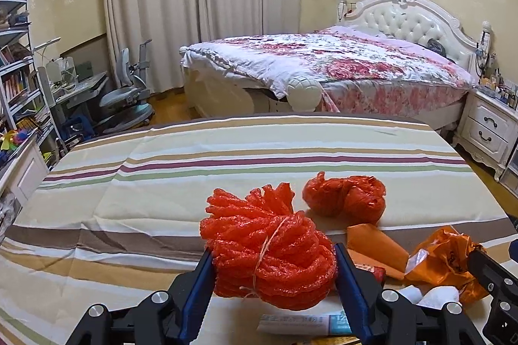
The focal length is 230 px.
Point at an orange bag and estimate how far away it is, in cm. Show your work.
Position in the image: (358, 196)
Opposite edges: (303, 188), (385, 202)
Span in the image = √((385 - 303)² + (202 - 188)²) = 83 px
True span ≈ 7.2 cm
Depth = focal length × true span / span in the image = 230 × 7.2 / 83 = 20.0 cm
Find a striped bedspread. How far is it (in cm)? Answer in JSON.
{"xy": [107, 230], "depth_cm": 20.5}
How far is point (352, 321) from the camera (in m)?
0.077
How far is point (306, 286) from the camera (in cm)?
9.0
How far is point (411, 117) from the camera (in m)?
0.952
